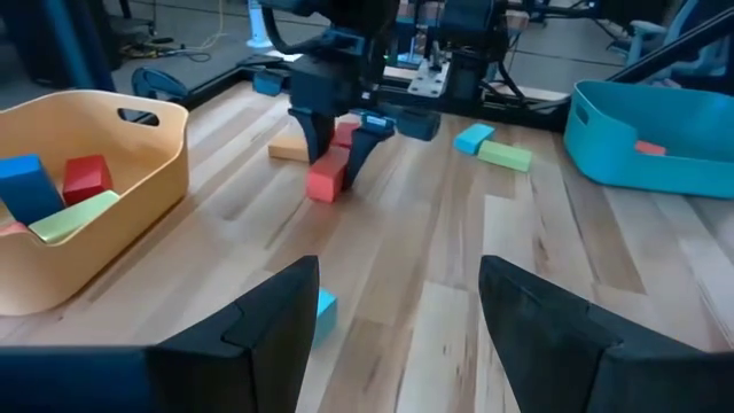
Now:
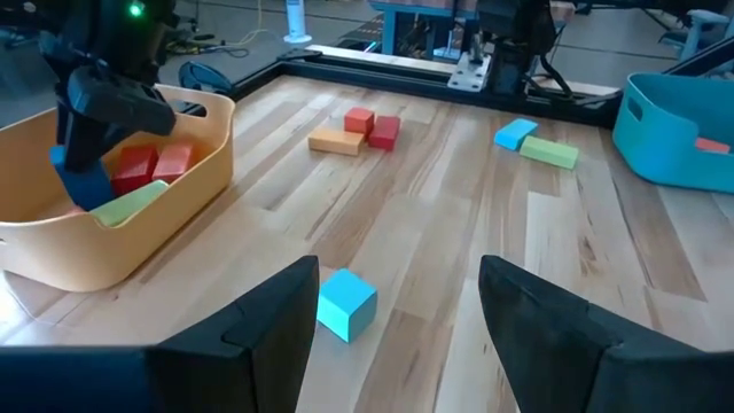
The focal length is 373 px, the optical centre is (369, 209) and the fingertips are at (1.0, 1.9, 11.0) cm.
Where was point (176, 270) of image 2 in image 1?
[128, 285]
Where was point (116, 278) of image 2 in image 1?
[60, 297]
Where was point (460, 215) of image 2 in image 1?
[420, 219]
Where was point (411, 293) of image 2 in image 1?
[371, 298]
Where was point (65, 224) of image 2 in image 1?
[2, 243]
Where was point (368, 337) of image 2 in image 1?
[330, 344]
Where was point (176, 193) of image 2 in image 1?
[128, 203]
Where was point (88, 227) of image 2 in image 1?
[27, 245]
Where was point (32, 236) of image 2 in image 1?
out of view
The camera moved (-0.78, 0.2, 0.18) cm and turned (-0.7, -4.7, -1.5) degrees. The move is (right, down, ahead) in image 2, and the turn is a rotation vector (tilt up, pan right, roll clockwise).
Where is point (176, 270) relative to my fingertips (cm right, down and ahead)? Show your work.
Match in image 1: (128, 285)
Lens distortion: small
Without the rotation = (128, 285) rotated by (0.7, 4.7, 1.5) degrees = (168, 271)
Parallax in x = 168 - 176 = -8 px, too small to triangulate
Estimated depth ~ 29.1 cm
Right of the camera = (x - centre x) * depth / focal length = (176 - 369) * 29.1 / 373 = -15.1 cm
Down from the camera = (y - centre y) * depth / focal length = (270 - 209) * 29.1 / 373 = 4.8 cm
From the fingertips = (right, down, depth) - fingertips = (-15.1, 4.8, 29.1) - (1.0, 1.9, 11.0) = (-16.1, 2.9, 18.1) cm
Between the fingers? no
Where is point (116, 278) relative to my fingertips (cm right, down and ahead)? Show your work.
Match in image 1: (60, 297)
Lens distortion: small
Without the rotation = (60, 297) rotated by (0.7, 4.7, 1.5) degrees = (107, 280)
Parallax in x = 107 - 116 = -9 px, too small to triangulate
Estimated depth ~ 27.2 cm
Right of the camera ~ -18.7 cm
Down from the camera ~ 5.1 cm
From the fingertips = (right, down, depth) - fingertips = (-18.7, 5.1, 27.2) - (1.0, 1.9, 11.0) = (-19.7, 3.2, 16.2) cm
Between the fingers? no
